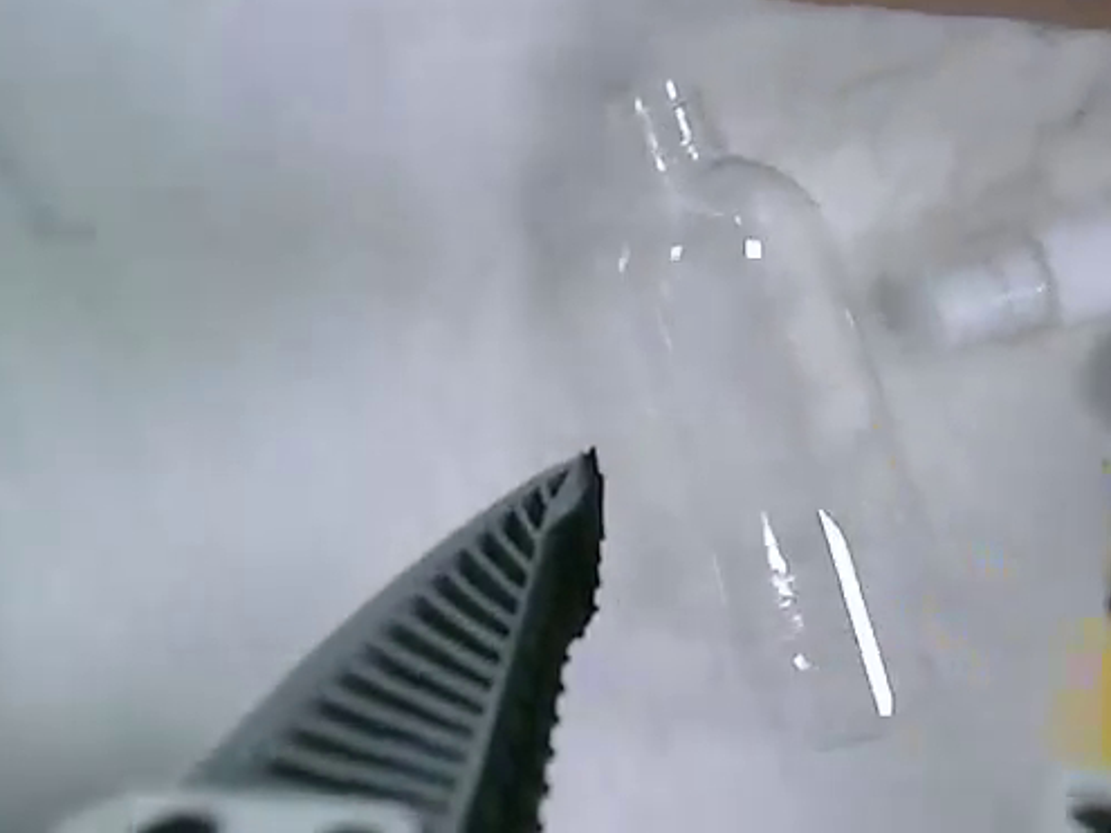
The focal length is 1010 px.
Prompt: the bottle near (748, 351), width
No need to be exact.
Response: 4 cm

Prompt: Report the longest visible dimension of the bottle near (748, 351). No need to be exact.
Response: 14 cm

